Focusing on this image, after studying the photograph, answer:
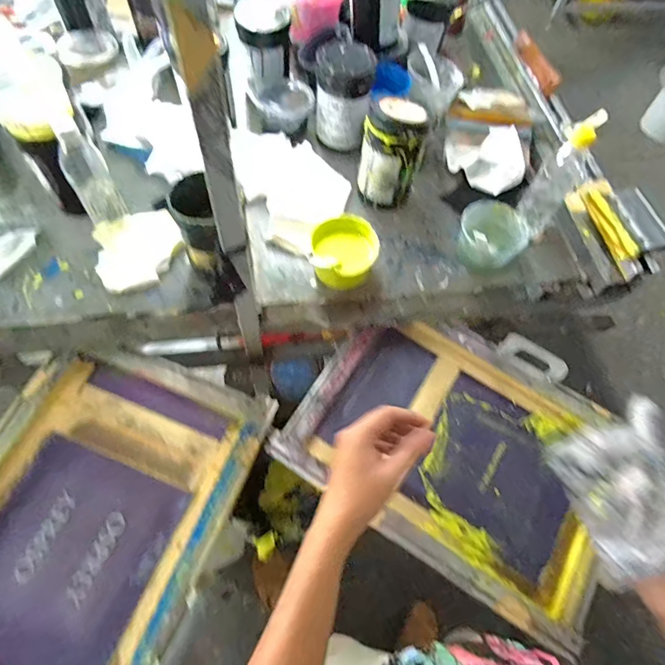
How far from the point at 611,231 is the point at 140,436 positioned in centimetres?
93.3

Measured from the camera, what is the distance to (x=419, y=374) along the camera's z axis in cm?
84.3

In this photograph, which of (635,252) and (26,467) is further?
(635,252)

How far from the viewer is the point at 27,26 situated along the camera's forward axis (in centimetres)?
105.2

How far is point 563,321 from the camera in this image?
868mm

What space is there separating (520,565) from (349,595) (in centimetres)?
72.0

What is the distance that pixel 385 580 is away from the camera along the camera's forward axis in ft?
4.236

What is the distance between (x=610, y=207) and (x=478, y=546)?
0.674m

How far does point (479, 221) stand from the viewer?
0.792 m

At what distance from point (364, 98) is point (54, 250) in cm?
62.9

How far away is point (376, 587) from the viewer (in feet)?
4.205

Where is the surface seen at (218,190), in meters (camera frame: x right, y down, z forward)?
(-0.119, -0.148, 0.451)

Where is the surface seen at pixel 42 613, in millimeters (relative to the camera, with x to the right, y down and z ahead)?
(-422, 408, 628)

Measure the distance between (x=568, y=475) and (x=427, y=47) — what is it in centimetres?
97.0

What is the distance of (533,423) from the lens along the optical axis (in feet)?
2.648

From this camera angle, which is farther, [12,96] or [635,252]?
[635,252]

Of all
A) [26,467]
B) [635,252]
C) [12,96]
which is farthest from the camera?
[635,252]

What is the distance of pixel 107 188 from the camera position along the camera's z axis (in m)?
0.711

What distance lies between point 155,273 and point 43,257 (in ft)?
0.667

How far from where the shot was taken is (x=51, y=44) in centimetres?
94.3

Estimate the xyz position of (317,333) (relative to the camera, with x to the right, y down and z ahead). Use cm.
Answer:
(-2.9, 0.2, 82.3)

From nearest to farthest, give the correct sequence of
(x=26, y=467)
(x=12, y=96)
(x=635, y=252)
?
(x=12, y=96) → (x=26, y=467) → (x=635, y=252)

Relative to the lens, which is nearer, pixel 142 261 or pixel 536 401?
pixel 142 261
